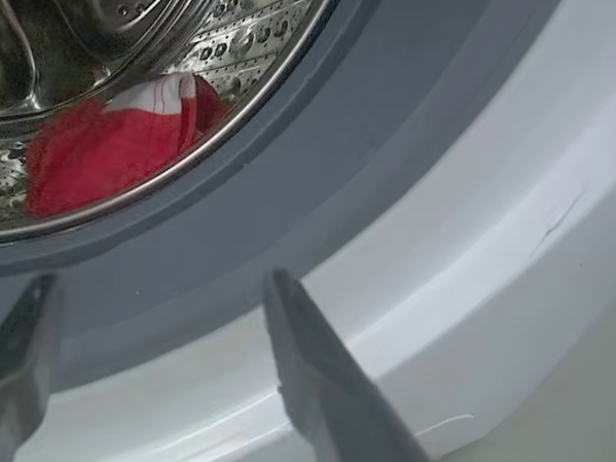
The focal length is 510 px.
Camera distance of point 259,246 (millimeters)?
198 mm or so.
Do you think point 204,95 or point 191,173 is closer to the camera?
Point 191,173 sits closer.
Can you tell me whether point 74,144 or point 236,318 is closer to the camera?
point 236,318
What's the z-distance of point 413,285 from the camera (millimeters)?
It's roughly 263 mm from the lens.
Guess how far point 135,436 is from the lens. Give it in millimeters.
Depth: 235 mm.
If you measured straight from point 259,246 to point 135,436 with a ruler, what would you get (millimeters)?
About 122 mm, straight-line.
